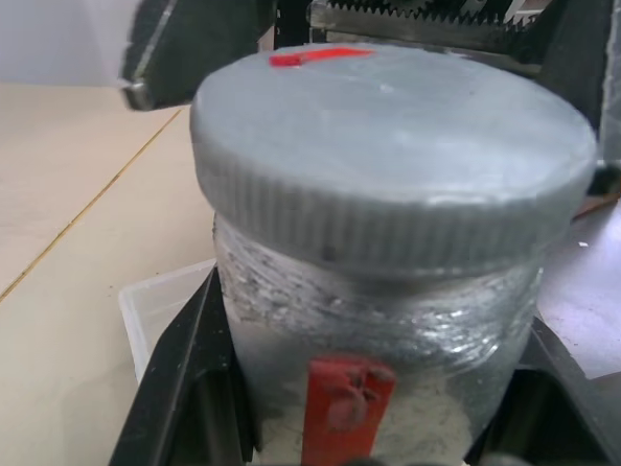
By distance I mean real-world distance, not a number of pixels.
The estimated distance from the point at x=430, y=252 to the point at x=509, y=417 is 3 cm.
